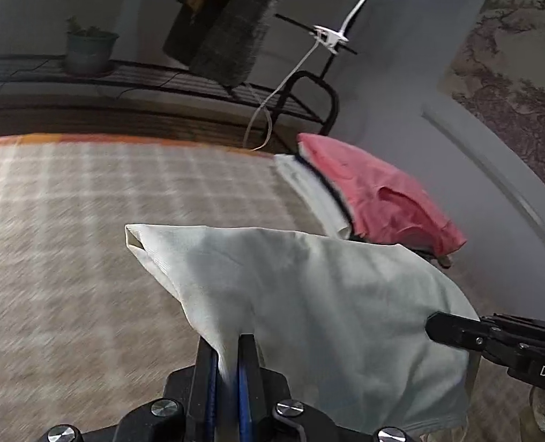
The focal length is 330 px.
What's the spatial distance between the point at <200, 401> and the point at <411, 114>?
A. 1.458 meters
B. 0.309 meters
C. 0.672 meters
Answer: A
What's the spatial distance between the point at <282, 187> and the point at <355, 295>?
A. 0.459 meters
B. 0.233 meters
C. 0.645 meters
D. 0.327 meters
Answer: D
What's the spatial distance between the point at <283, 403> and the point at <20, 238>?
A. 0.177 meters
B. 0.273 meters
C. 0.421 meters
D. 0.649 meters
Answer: B
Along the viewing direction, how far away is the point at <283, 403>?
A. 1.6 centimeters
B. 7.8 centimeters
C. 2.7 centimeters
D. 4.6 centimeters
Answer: B
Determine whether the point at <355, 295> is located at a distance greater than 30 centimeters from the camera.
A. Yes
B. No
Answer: B
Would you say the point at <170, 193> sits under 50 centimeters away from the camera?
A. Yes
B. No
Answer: A
